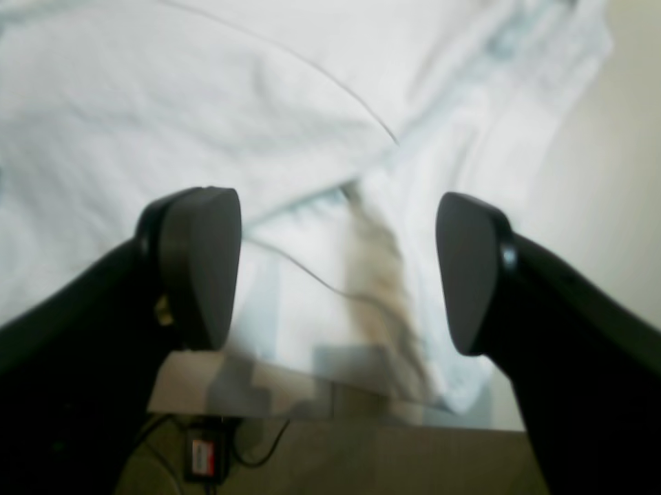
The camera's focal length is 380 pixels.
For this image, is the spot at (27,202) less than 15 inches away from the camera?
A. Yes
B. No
A. Yes
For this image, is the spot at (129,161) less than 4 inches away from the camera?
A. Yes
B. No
B. No
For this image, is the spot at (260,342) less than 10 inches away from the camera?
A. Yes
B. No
A. Yes
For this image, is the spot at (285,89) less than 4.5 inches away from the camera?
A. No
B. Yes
A. No
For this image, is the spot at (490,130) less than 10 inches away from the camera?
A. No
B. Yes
B. Yes
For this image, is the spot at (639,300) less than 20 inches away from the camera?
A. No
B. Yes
B. Yes
